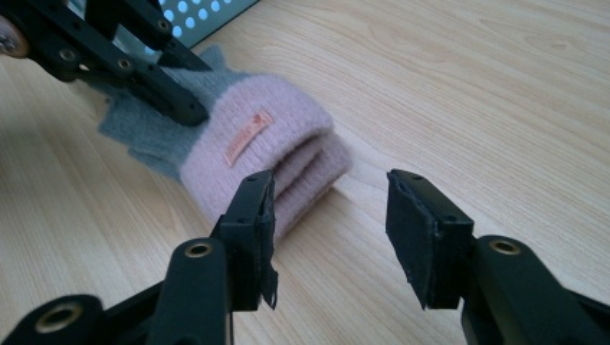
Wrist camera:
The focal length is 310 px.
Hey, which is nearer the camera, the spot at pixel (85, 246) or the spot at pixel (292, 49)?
spot at pixel (85, 246)
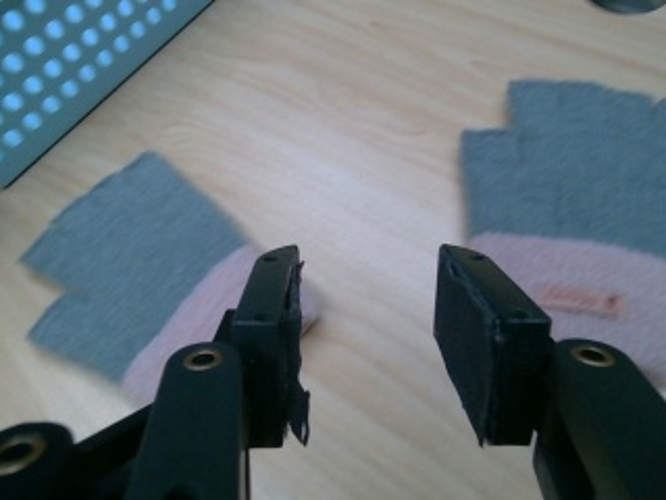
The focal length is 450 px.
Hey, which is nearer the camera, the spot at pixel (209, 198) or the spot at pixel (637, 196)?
spot at pixel (637, 196)
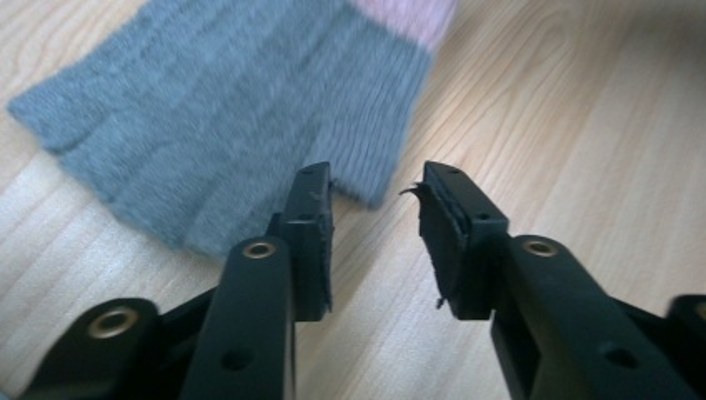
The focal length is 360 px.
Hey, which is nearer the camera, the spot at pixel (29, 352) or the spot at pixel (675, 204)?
spot at pixel (29, 352)
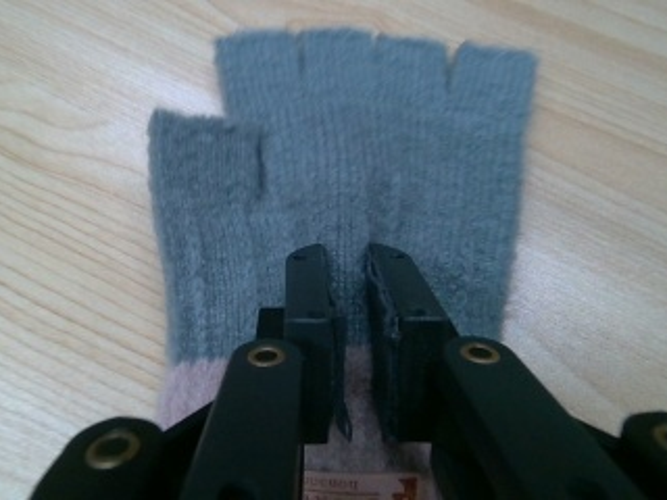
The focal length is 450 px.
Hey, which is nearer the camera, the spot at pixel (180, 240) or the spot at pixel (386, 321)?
spot at pixel (386, 321)
